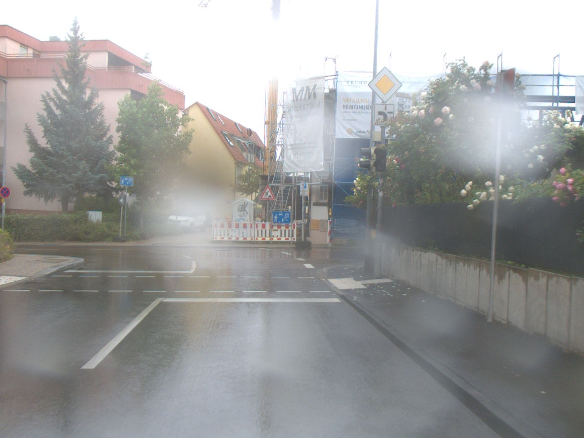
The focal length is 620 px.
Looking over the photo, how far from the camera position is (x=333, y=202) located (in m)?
29.4

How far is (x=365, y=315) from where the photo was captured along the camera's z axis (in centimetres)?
982

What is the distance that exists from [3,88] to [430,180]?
36846mm

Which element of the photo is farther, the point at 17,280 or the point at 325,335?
the point at 17,280

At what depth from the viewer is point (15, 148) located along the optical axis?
133ft

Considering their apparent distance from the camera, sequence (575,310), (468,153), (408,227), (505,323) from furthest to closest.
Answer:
(408,227)
(468,153)
(505,323)
(575,310)

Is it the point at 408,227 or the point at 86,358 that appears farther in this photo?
the point at 408,227

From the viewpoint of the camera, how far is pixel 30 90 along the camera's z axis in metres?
40.1

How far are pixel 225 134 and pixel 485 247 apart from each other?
51.2 metres

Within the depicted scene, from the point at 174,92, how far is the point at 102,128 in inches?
570

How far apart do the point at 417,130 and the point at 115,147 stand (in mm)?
27977

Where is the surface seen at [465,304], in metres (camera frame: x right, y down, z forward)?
(2.71, 1.28, 9.77)

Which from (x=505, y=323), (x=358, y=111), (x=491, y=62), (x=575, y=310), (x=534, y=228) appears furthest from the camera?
(x=358, y=111)

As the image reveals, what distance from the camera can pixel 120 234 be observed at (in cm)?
3254

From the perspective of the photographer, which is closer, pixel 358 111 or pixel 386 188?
pixel 386 188

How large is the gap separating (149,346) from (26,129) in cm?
3722

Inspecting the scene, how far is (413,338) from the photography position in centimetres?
744

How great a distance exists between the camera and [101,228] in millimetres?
32211

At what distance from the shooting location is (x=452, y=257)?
34.1 ft

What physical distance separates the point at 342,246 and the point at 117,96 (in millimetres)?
22153

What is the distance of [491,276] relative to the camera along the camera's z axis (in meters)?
8.72

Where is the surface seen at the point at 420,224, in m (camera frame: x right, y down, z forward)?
(2.60, 0.10, 12.64)

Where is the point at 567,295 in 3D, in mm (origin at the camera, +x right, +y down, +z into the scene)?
(2951, 776, 6719)
